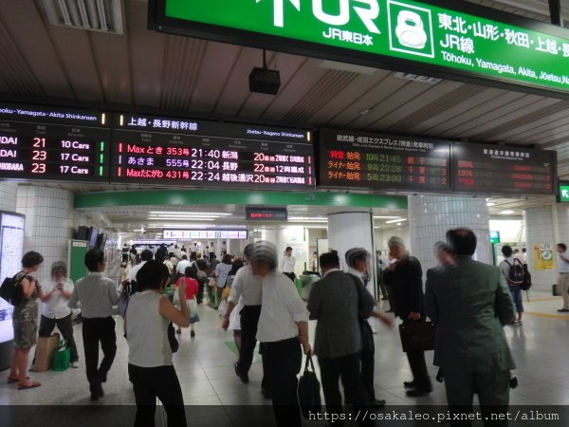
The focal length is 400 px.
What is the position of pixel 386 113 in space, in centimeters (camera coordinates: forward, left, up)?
(448, -114, 112)

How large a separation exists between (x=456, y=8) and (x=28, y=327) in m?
5.26

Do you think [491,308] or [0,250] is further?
[0,250]

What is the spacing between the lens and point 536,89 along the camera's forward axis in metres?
2.57

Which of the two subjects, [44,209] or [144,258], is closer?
[144,258]

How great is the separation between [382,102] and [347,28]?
7.28ft

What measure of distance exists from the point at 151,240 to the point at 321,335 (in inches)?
1051

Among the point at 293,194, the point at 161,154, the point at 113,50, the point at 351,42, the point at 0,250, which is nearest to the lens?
the point at 351,42

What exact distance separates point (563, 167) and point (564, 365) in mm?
5200

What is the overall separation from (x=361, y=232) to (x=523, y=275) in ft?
15.9

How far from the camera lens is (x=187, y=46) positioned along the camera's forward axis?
10.3 ft

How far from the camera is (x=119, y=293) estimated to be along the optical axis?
4.96 m

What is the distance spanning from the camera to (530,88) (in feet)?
8.38

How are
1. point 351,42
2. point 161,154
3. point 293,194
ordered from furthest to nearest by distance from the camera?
1. point 293,194
2. point 161,154
3. point 351,42

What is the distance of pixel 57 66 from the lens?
3.38 m

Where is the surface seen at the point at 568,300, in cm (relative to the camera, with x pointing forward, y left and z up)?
(966, -685, -209)

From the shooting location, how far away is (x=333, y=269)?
3438mm

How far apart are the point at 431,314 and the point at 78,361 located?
5.03 m

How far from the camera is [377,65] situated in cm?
219

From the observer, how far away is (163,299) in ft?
9.28

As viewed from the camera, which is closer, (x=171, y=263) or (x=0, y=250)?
(x=0, y=250)

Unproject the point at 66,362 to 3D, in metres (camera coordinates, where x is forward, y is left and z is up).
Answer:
(5.38, 2.92, -1.99)

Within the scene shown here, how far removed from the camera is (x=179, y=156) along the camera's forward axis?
12.8 feet
